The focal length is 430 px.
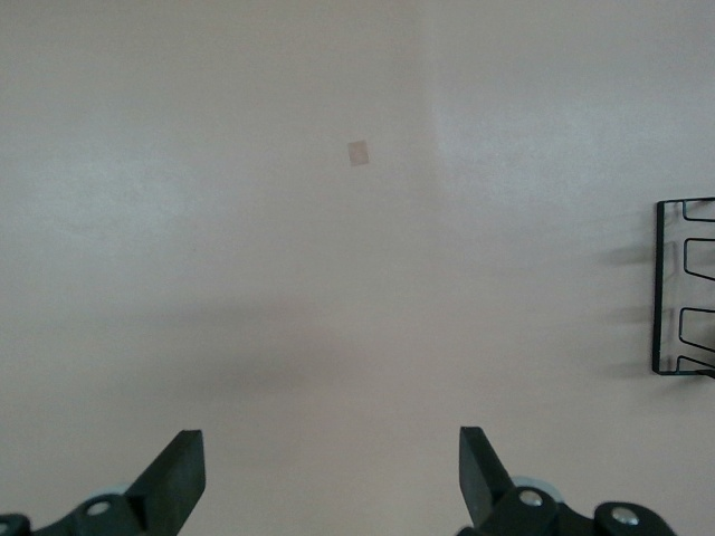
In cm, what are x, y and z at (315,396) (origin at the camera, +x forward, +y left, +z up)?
(59.2, 6.2, -17.0)

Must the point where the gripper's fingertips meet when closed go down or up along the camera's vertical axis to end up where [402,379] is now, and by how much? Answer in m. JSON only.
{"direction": "down", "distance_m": 0.081}

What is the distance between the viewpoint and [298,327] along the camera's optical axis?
0.58 metres

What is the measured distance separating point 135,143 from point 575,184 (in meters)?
0.57

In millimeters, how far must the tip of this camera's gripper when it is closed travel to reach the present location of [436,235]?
425

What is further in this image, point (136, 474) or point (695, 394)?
point (136, 474)

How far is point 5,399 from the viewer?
2.017 feet

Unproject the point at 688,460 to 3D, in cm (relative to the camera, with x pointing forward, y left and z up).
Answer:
(57.6, -43.9, -25.2)

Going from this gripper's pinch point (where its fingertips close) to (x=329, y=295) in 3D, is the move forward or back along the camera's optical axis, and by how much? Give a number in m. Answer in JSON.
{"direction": "forward", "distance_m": 0.411}

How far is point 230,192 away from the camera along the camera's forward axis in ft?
1.86

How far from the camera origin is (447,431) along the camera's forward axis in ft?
1.93

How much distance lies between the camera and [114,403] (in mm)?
608

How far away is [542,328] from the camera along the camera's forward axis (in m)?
0.57

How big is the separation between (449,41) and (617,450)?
0.58 m

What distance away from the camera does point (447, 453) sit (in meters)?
0.59

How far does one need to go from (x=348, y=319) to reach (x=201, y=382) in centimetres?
22.3

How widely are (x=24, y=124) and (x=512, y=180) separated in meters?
0.64

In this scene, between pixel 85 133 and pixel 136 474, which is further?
pixel 136 474

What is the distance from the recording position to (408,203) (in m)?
0.56

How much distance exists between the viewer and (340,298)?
1.887 ft

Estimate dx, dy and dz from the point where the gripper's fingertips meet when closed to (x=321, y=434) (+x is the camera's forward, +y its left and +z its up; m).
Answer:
(0.433, 0.045, -0.162)

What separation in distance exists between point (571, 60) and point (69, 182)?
666 mm

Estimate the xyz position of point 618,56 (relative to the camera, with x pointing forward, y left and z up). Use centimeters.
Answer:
(52.5, -31.5, 26.5)

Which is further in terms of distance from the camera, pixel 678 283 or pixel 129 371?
pixel 129 371

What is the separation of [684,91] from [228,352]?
669 mm
